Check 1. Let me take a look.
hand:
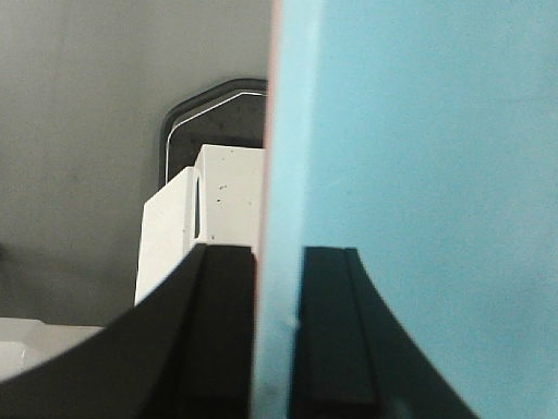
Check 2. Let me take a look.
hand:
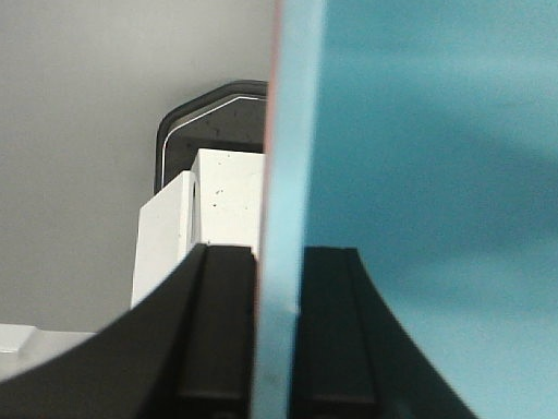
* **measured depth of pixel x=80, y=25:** 94.6 cm
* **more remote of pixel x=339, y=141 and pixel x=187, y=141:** Pixel x=187, y=141
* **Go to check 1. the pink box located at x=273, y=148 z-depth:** 9.0 cm
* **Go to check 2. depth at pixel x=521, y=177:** 17.6 cm
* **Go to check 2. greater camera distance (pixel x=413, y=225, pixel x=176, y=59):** Pixel x=176, y=59
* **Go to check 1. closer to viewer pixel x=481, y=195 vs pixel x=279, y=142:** Pixel x=279, y=142
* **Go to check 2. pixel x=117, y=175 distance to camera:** 104.8 cm
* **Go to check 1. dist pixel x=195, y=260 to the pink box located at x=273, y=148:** 3.4 cm
